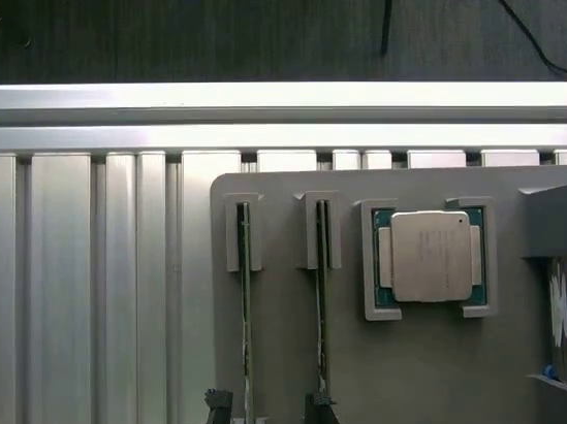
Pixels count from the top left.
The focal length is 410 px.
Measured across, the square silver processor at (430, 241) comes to 4cm.
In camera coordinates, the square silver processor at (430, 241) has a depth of 19cm.
